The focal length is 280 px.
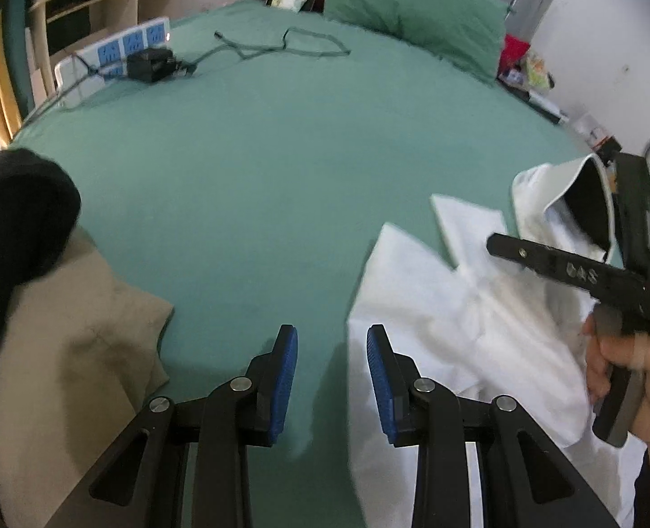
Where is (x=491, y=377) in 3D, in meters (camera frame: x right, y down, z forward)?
(0.104, 0.072, 0.141)

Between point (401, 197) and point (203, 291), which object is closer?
point (203, 291)

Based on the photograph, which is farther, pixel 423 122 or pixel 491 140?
pixel 491 140

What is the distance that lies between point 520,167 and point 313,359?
1.355 ft

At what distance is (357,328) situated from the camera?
0.483 ft

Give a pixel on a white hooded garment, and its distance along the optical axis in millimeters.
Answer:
(461,307), 166 millimeters

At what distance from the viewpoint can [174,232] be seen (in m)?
0.15

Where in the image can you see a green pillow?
[416, 11]

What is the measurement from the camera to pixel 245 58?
305 mm

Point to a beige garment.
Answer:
(66,370)

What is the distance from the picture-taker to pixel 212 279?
14.2 cm

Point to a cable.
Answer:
(289, 47)

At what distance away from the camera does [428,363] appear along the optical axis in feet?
0.47

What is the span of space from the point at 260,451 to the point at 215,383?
39 millimetres

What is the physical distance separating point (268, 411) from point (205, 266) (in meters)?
0.10

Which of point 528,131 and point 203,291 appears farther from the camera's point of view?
point 528,131

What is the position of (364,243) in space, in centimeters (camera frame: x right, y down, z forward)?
(2.6, -1.4, 17.9)

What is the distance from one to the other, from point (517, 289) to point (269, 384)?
197mm

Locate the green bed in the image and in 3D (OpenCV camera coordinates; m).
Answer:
[289, 155], at (-0.028, -0.085, 0.207)

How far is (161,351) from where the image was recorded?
116mm

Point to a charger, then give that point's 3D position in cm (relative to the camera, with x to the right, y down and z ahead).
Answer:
[151, 66], at (-20.5, -23.0, 21.4)

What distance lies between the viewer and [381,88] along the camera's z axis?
333mm

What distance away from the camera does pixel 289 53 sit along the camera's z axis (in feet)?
1.13
